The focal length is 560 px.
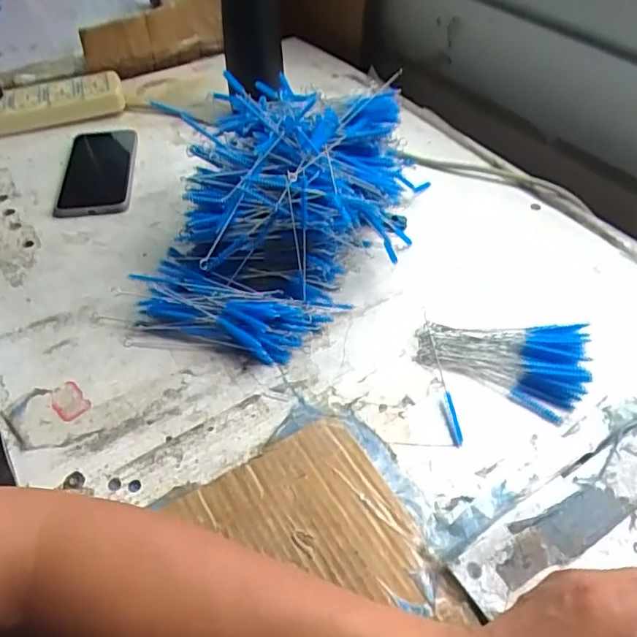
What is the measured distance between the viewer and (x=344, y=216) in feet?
1.521

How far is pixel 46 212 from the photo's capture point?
2.028 ft

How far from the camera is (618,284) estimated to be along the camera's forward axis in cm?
54.6

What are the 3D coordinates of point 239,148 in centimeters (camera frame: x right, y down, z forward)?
(-7.1, -15.3, 50.1)

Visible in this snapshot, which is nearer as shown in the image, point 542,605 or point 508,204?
point 542,605

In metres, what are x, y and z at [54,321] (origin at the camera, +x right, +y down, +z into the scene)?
(-0.237, 0.002, 0.500)

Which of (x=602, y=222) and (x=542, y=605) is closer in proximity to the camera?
(x=542, y=605)

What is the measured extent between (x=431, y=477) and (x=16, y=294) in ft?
1.358

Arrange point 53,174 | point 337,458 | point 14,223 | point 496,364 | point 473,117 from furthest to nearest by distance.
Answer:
1. point 473,117
2. point 53,174
3. point 14,223
4. point 496,364
5. point 337,458

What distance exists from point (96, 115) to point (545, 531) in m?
0.720

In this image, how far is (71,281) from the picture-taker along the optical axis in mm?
540

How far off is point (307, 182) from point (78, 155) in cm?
35.9

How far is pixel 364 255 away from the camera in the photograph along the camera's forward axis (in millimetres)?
560

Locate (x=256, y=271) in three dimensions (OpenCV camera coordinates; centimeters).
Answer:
(-5.6, -4.3, 50.4)

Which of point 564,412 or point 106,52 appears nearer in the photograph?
point 564,412

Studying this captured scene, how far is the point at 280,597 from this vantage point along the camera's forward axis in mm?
288

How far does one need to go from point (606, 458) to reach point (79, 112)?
0.723m

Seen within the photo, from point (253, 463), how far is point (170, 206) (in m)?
0.324

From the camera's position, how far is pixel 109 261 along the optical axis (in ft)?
1.837

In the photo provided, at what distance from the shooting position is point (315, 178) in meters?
0.462

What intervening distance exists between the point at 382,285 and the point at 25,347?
0.324m

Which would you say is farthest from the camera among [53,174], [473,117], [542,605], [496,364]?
[473,117]

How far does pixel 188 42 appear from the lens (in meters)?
0.903
